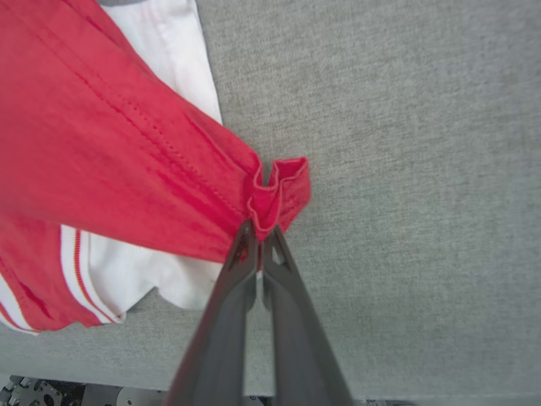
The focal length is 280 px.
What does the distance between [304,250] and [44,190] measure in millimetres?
120

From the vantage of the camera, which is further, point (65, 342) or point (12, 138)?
point (65, 342)

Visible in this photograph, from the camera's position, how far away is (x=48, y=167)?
0.373 feet

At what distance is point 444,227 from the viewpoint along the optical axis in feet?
0.371

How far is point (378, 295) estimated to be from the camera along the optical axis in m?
0.120

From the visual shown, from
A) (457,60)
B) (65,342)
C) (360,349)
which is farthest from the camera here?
(65,342)

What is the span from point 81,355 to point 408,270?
185 mm

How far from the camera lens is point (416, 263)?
11.6 centimetres

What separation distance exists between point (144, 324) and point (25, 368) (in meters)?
0.112

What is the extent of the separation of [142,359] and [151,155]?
4.64 inches

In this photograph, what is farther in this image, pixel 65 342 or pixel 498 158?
pixel 65 342

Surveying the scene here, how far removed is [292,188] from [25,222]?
140mm

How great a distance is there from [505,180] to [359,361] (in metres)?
0.095

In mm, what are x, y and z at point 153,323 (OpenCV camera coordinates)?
(-62, 64, 141)

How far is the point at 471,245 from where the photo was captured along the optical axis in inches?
4.45

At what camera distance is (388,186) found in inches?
4.41

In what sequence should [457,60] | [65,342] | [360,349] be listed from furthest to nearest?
1. [65,342]
2. [360,349]
3. [457,60]

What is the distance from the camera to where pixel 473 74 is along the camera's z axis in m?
0.104

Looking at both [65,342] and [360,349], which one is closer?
[360,349]

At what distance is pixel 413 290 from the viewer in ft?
0.387

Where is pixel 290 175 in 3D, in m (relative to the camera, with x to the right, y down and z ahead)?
(0.008, -0.011, 0.111)

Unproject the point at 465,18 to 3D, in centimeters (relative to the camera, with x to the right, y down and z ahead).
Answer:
(7.1, -6.7, 10.2)

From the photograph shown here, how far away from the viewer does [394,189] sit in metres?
0.112
